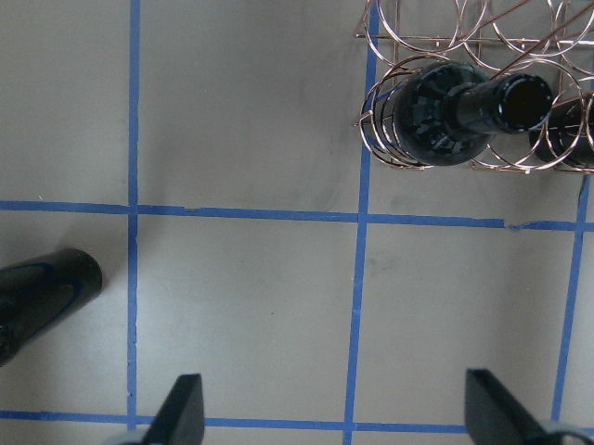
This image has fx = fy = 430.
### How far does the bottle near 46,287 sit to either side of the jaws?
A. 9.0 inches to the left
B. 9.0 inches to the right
A

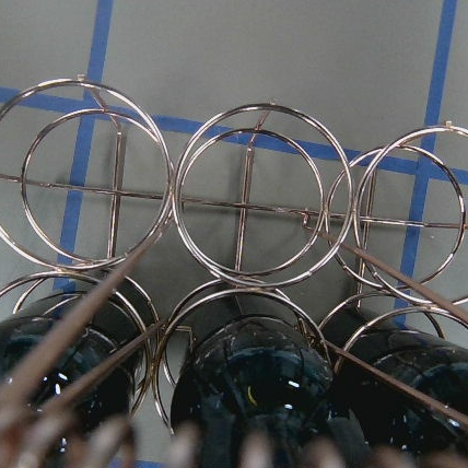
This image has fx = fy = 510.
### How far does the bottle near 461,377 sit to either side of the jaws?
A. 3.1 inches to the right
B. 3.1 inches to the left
A

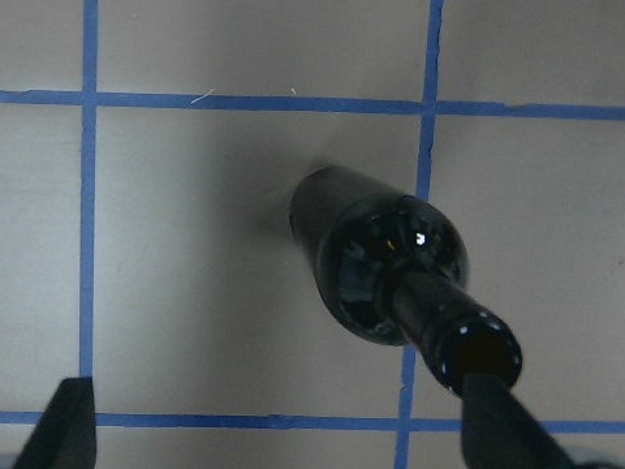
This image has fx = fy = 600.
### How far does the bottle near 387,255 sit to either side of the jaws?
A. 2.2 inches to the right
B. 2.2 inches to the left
A

